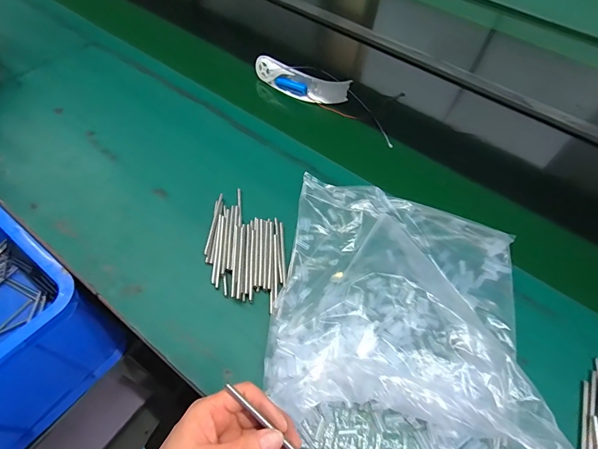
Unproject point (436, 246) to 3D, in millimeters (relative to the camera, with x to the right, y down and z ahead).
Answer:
(198, 31, 499)

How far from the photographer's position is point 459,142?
910mm

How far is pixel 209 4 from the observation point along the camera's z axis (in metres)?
2.055

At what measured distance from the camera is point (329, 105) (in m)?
0.704

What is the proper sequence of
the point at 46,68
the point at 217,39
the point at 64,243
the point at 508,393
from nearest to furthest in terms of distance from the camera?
the point at 508,393, the point at 64,243, the point at 46,68, the point at 217,39

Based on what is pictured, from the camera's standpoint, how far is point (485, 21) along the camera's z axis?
4.819ft

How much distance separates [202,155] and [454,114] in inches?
63.57

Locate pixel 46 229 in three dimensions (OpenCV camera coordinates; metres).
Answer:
(-0.360, 0.006, 0.491)

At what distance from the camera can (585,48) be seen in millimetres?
1274

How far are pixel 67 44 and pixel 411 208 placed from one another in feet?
2.622

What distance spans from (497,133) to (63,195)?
1.856 m

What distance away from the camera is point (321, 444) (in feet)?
1.189

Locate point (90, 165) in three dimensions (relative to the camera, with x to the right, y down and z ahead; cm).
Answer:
(-33.4, -9.4, 55.3)

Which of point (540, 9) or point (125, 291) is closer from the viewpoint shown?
point (125, 291)

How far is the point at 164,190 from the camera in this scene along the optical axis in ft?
1.774

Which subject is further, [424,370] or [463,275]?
[463,275]

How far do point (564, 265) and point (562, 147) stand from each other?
102.4 cm

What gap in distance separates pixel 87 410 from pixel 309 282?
0.856m

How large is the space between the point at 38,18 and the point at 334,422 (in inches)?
38.96

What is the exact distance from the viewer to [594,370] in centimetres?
42.3

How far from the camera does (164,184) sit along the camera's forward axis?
1.803 feet

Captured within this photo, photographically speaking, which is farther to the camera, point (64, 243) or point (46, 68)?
point (46, 68)

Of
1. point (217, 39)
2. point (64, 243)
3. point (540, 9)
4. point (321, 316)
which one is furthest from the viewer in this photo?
point (217, 39)
